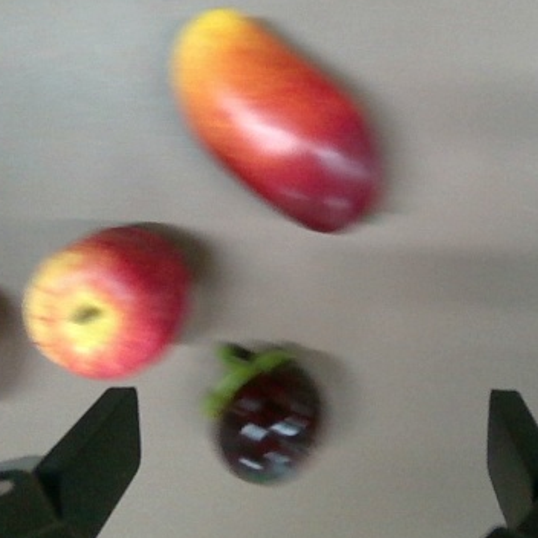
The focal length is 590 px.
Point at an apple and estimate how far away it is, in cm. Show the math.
Location: (107, 300)
Edges: (75, 241), (146, 368)
Size in the image = sqrt((146 - 75)^2 + (368 - 241)^2) = 145 px
Real size: about 6.7 cm
Distance = focal length * real size / size in the image = 590 * 6.7 / 145 = 27.3 cm
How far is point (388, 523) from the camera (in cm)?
34.7
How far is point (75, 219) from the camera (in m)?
0.321
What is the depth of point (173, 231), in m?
0.320
